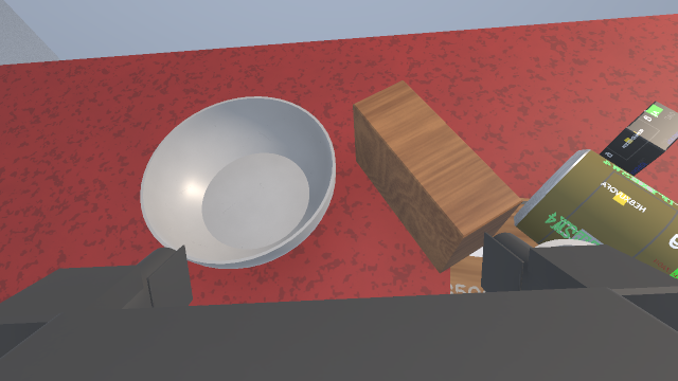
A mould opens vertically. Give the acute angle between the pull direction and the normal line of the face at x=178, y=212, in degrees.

approximately 51 deg

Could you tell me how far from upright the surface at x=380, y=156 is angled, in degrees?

approximately 0 deg

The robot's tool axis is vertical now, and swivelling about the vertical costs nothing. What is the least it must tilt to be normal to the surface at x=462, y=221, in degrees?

approximately 0 deg

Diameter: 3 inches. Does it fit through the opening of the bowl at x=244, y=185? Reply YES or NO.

YES

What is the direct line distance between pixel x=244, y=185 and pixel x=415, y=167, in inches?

approximately 6 inches

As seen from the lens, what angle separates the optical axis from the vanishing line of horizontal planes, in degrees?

approximately 60 deg

